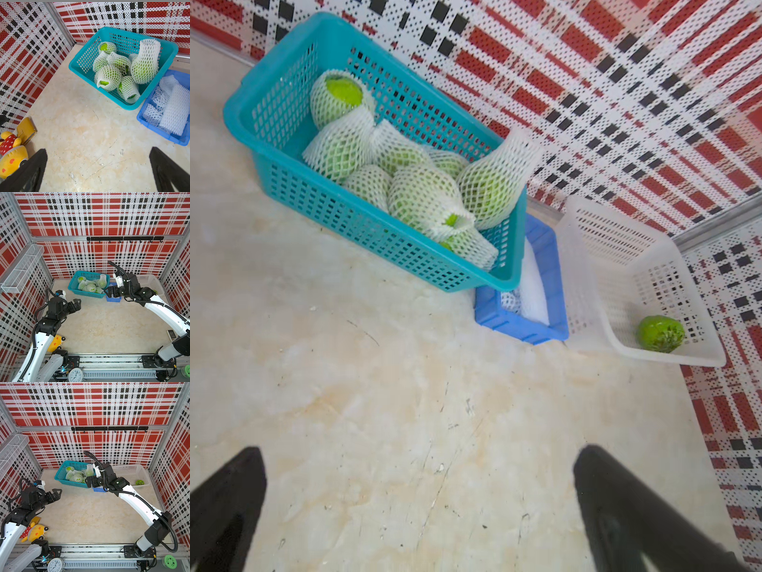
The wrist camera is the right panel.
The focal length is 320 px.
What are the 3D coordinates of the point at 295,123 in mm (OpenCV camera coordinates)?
(-237, -201, 387)

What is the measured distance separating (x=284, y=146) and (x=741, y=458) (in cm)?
97.7

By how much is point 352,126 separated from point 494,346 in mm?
335

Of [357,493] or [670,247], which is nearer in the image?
[357,493]

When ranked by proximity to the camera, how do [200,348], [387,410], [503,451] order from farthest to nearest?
[503,451] → [387,410] → [200,348]

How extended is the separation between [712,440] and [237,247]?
951mm

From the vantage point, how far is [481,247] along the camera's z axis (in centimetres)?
41.7

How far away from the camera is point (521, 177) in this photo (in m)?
0.430

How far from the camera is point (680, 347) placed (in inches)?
28.22

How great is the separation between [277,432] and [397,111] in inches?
16.98

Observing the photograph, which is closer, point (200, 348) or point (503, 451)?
point (200, 348)

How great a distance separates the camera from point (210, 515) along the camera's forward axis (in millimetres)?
63

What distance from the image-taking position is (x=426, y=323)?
42.6 centimetres

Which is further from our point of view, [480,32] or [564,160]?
[564,160]

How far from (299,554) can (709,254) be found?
974mm

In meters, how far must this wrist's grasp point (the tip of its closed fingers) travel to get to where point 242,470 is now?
0.048

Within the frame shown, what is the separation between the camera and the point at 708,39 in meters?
0.520

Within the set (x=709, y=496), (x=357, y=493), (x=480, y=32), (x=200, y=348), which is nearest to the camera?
(x=200, y=348)

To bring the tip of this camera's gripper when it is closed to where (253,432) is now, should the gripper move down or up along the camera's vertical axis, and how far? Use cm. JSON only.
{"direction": "down", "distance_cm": 7.5}

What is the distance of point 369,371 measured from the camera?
0.353m

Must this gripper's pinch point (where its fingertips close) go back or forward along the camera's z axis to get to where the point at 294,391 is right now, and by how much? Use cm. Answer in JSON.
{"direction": "forward", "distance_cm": 20.1}

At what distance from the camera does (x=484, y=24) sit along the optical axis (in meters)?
0.460

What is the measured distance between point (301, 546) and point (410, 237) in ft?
0.915

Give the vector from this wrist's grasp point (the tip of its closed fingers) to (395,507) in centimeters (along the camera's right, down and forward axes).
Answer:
(-6.5, 15.9, 22.4)

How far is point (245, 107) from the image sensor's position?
0.268 metres

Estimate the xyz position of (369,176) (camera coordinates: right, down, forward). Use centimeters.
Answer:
(-12.6, -12.0, 36.0)

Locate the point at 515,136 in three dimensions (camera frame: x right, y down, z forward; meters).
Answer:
(0.044, -0.171, 0.406)
